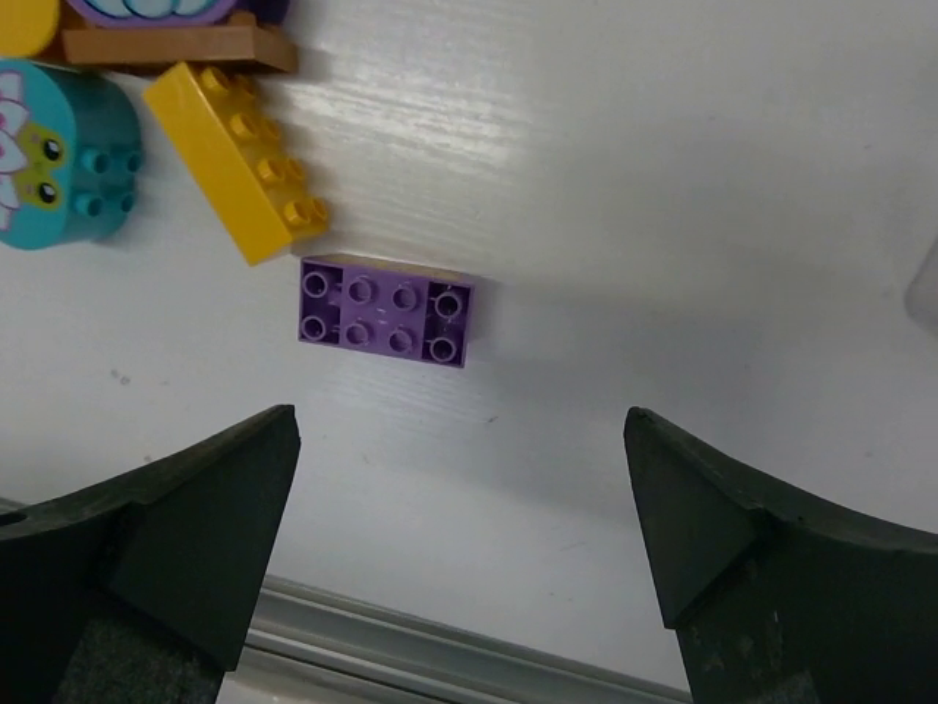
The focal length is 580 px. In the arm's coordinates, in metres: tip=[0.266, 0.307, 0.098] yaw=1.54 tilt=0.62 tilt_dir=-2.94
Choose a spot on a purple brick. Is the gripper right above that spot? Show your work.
Purple brick: at (384, 311)
Where the gripper would land: (500, 343)
Offset right in the picture ≈ -0.040 m
Offset up in the picture ≈ 0.016 m
Picture right, in the arm's axes = (cos(yaw), sin(yaw)) = (cos(1.54), sin(1.54)) = (0.031, 1.000)
Picture up, in the arm's axes = (-sin(yaw), cos(yaw)) = (-1.000, 0.031)
Move = offset right × picture right + offset up × picture up = -0.040 × (0.031, 1.000) + 0.016 × (-1.000, 0.031) = (-0.017, -0.040) m
Target = tip + move = (0.266, 0.307) + (-0.017, -0.040) = (0.249, 0.267) m
Length of the move = √((-0.017)² + (-0.040)²) = 0.043 m
Lined up (within 0.02 m)? 0.043 ≥ 0.02, so no
